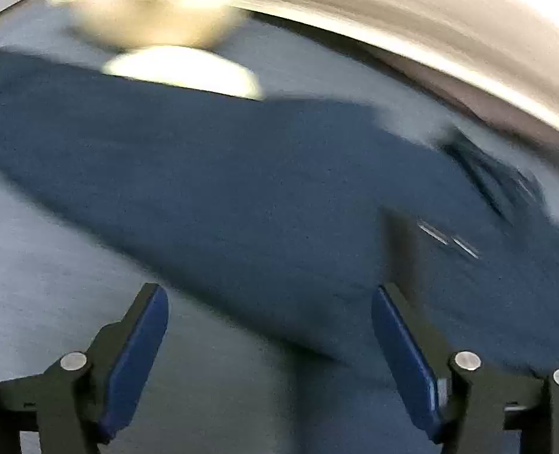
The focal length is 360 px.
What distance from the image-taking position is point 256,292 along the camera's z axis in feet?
0.63

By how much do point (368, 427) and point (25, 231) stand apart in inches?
8.74

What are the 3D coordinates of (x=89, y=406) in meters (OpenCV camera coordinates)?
(-0.040, 0.040, 0.063)

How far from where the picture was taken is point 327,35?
1.580 feet

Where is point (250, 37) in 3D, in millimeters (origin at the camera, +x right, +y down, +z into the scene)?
(-34, -226, 389)

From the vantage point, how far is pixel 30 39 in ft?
0.85

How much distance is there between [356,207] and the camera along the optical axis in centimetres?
23.9

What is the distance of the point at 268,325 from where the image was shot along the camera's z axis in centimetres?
19.1

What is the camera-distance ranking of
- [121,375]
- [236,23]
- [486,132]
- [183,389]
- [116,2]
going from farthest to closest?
[486,132] > [236,23] > [116,2] > [183,389] > [121,375]

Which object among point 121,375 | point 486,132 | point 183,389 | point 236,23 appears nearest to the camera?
point 121,375

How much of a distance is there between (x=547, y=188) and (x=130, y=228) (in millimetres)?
626

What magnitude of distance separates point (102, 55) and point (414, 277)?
0.32 metres

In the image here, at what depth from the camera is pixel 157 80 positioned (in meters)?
0.27

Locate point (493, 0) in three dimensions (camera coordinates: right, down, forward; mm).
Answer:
(330, -328, 394)

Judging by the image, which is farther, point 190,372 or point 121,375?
point 190,372

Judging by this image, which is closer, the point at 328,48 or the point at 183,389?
the point at 183,389

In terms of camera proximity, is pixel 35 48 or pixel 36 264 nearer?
pixel 36 264

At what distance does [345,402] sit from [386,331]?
101 mm

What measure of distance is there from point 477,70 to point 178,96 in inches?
18.49

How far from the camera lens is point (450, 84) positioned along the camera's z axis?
51.8 centimetres

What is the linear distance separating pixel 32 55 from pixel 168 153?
0.17 meters

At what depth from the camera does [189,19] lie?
0.904 feet

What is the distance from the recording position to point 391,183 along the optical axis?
10.50 inches
